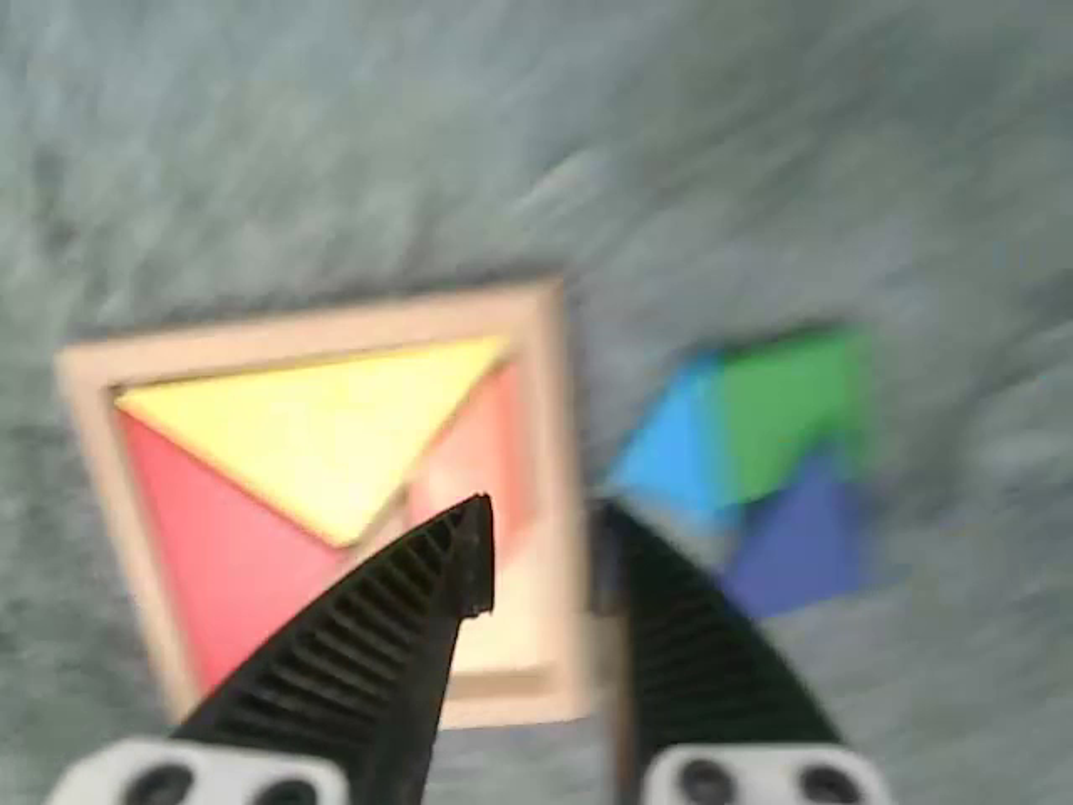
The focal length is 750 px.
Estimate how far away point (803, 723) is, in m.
0.08
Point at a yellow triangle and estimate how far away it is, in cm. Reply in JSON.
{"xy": [322, 440], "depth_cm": 18.3}
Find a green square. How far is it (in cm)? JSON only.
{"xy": [792, 393], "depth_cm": 17.3}
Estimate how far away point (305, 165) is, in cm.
16.4
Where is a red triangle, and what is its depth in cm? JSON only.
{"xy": [240, 569], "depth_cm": 19.8}
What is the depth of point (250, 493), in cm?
18.9
